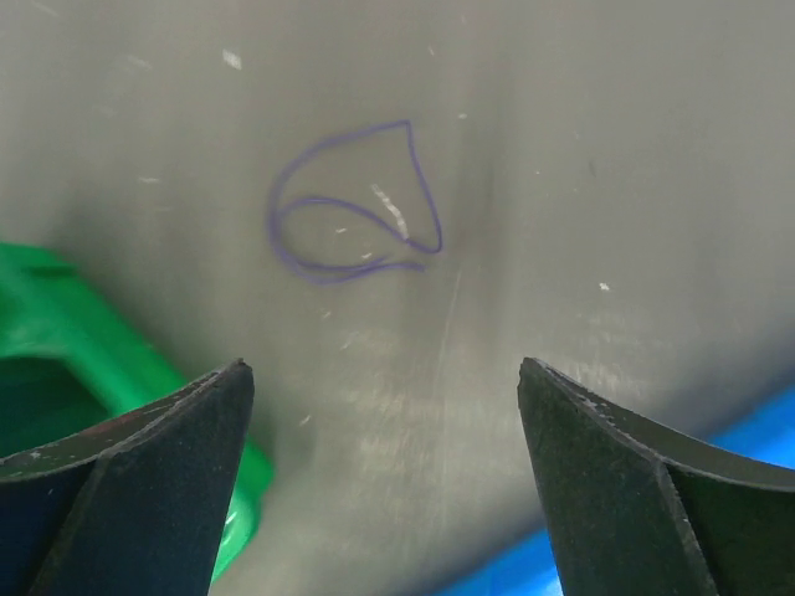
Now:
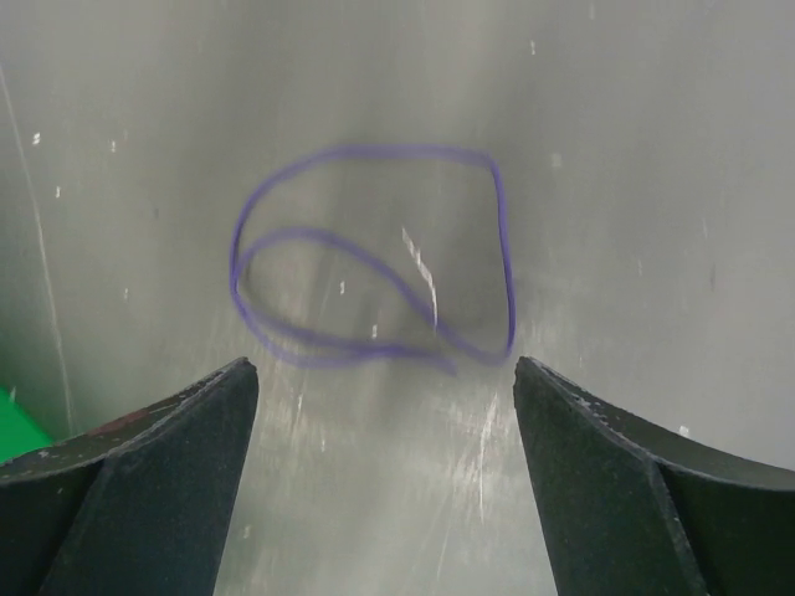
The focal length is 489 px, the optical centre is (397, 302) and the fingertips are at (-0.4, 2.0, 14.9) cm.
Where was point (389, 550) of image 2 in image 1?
[406, 418]
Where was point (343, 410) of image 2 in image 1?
[354, 314]
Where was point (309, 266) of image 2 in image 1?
[318, 222]
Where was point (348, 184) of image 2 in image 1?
[332, 163]
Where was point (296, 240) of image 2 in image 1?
[307, 206]
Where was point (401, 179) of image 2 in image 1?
[364, 152]
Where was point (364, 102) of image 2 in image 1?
[331, 109]
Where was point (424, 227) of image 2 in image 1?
[386, 180]
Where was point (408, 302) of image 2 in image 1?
[385, 231]
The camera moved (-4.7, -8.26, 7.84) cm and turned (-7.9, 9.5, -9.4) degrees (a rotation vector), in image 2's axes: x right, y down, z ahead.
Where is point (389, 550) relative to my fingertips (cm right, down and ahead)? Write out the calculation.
In image 1: (406, 418)
Lens distortion: small
Corrected for the turn = (406, 418) rotated by (7.9, -9.5, 9.4) degrees = (312, 343)
Disparity in y = 343 − 550 = -207 px
Pixels from centre = 343 − 302 = 41 px
Depth = (focal length × move down − pixels from centre × move ahead) ÷ disparity = (489 × (-8.26) − 41 × 7.84) ÷ (-207) = (-4039.14 − 321.44) ÷ (-207) = -4360.58 ÷ (-207) = 21.1 cm
Right of the camera = (x − centre x) × depth ÷ focal length = (389 − 397) × 21.1 ÷ 489 = -0.3 cm
Down from the camera = (y − centre y) × depth ÷ focal length = (550 − 302) × 21.1 ÷ 489 = 10.7 cm
Offset = (right, down, depth) − fingertips = (-0.3, 10.7, 21.1) − (-0.4, 2.0, 14.9) = (0.1, 8.7, 6.2) cm
Between the fingers? no
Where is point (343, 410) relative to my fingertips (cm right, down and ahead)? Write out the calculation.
In image 1: (354, 314)
Lens distortion: small
Corrected for the turn = (354, 314) rotated by (7.9, -9.5, 9.4) degrees = (274, 232)
Disparity in y = 232 − 410 = -178 px
Pixels from centre = 232 − 302 = -70 px
Depth = (focal length × move down − pixels from centre × move ahead) ÷ disparity = (489 × (-8.26) − (-70) × 7.84) ÷ (-178) = (-4039.14 − (-548.8)) ÷ (-178) = -3490.34 ÷ (-178) = 19.6 cm
Right of the camera = (x − centre x) × depth ÷ focal length = (343 − 397) × 19.6 ÷ 489 = -2.2 cm
Down from the camera = (y − centre y) × depth ÷ focal length = (410 − 302) × 19.6 ÷ 489 = 4.3 cm
Offset = (right, down, depth) − fingertips = (-2.2, 4.3, 19.6) − (-0.4, 2.0, 14.9) = (-1.8, 2.3, 4.7) cm
Between the fingers? no
